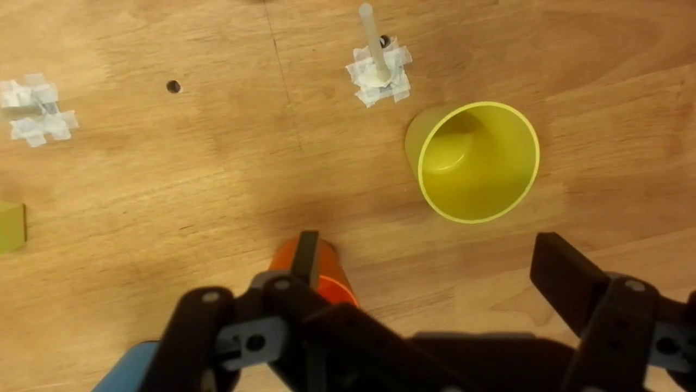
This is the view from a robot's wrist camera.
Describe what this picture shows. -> A black gripper is held over a wooden surface with a few colourful objects, including cups lying or standing on it, and some patches of pale tape.
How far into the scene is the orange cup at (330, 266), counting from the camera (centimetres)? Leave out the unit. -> 29.6
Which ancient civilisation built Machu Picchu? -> The Inca
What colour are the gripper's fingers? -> The gripper's fingers are black.
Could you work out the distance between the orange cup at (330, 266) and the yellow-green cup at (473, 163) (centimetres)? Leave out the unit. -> 13.8
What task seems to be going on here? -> Probably picking up or moving cups
